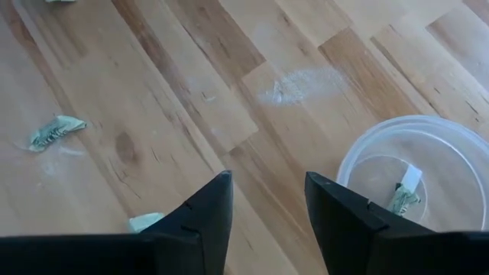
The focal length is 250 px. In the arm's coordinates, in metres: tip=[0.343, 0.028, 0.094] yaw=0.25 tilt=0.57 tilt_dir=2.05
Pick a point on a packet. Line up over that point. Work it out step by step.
Packet: at (402, 190)
Going straight down, the gripper lands at: (276, 184)
Offset right in the picture ≈ 0.102 m
Offset up in the picture ≈ -0.005 m
Picture right, in the arm's axes = (cos(yaw), sin(yaw)) = (cos(0.25), sin(0.25)) = (0.969, 0.247)
Picture up, in the arm's axes = (-sin(yaw), cos(yaw)) = (-0.247, 0.969)
Move = offset right · picture right + offset up · picture up = 0.102 · (0.969, 0.247) + (-0.005) · (-0.247, 0.969) = (0.100, 0.020) m
New position = tip + move = (0.343, 0.028) + (0.100, 0.020) = (0.443, 0.048) m
Distance to move = √(0.100² + 0.020²) = 0.102 m
Lined up before the move (within 0.02 m)? 0.102 ≥ 0.02, so no
